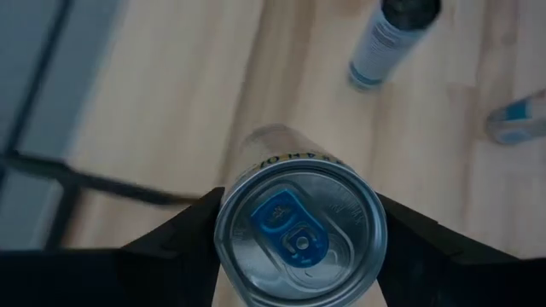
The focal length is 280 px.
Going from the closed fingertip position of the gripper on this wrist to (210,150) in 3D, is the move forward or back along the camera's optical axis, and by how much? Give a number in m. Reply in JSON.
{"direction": "forward", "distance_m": 0.237}

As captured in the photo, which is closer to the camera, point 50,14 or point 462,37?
point 462,37

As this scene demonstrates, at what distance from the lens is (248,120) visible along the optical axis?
0.40 meters

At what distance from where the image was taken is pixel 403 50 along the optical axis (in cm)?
27.5

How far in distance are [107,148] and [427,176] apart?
0.43 meters

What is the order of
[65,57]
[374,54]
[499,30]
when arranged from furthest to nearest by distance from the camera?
[65,57]
[499,30]
[374,54]

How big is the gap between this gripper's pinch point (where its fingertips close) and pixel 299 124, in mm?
294

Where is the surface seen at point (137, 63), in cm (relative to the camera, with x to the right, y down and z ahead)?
(-18.7, -12.7, 37.5)

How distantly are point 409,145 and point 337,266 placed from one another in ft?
1.14

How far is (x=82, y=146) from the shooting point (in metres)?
0.36

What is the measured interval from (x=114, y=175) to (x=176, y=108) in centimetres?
11.4

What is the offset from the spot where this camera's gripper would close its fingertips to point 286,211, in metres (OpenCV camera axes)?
(-0.007, -0.003, -0.029)

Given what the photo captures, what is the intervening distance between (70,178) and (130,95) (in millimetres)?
145

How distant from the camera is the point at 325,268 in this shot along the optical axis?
3.29 inches

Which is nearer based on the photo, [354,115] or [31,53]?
[354,115]

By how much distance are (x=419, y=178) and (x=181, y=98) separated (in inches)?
13.25

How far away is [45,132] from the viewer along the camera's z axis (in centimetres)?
130.4

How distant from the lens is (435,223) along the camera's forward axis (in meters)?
0.08

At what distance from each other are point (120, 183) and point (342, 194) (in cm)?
35.8

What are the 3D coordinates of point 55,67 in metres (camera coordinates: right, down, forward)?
(-1.105, -0.446, 1.374)

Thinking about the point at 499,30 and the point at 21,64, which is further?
the point at 21,64

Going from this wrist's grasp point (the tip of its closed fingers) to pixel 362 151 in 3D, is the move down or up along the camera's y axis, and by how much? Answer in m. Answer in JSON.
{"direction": "up", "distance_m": 0.026}

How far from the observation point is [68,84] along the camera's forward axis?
1.35 metres

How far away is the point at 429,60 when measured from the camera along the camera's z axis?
40.5 centimetres

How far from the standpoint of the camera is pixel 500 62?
39.9 centimetres

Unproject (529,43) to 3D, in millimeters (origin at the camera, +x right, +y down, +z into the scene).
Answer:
(374, -166, 403)

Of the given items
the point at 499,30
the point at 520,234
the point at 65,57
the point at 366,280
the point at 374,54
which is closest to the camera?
the point at 366,280
